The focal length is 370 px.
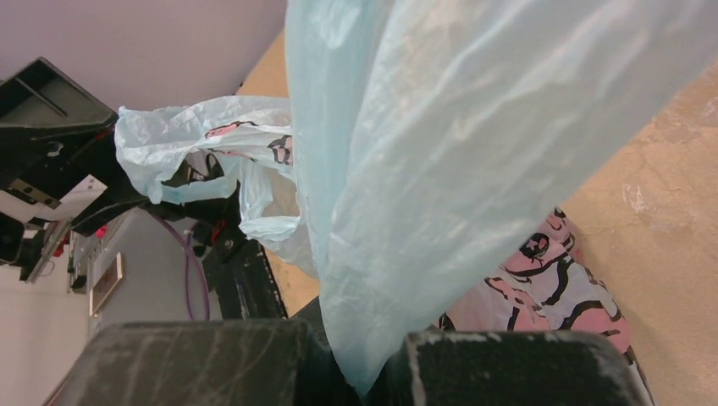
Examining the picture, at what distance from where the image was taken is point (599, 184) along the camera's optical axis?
28.8cm

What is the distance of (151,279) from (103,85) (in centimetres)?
37.6

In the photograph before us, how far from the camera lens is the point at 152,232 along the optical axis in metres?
0.77

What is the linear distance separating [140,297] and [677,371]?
31.86 inches

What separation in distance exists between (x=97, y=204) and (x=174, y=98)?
0.47m

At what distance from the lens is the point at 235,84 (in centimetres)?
78.0

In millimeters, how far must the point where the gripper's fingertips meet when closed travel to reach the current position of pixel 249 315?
405

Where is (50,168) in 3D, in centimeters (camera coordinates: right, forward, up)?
(-27.7, 31.8, 3.5)

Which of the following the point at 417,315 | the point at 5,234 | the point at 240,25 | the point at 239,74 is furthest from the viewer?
the point at 239,74

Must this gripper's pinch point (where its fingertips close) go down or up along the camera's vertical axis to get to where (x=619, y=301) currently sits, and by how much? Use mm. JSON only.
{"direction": "down", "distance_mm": 41}

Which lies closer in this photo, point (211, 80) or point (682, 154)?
point (682, 154)

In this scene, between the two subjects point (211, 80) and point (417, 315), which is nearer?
point (417, 315)

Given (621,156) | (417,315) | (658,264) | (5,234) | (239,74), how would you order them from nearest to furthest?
(417,315), (658,264), (621,156), (5,234), (239,74)

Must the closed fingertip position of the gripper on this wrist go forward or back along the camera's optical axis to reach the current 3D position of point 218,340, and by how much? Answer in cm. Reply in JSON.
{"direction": "back", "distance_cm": 11.5}

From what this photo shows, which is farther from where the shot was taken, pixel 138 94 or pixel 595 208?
pixel 138 94

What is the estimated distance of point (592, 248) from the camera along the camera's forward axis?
0.28 meters

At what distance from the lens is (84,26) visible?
1.968 feet

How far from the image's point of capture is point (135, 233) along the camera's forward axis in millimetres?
829

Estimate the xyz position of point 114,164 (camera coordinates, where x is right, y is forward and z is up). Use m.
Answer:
(-0.240, 0.348, 0.042)

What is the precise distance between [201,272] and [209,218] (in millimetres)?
91

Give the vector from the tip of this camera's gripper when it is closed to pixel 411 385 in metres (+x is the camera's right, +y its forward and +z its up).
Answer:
(0.006, -0.116, 0.010)

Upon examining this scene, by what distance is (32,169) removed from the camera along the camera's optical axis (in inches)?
12.18

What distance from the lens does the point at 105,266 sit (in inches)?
34.78

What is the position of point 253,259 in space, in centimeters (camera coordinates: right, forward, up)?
(-16.3, 53.4, -7.4)

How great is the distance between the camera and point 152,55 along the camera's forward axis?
0.67 meters

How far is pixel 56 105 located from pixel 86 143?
2.62 inches
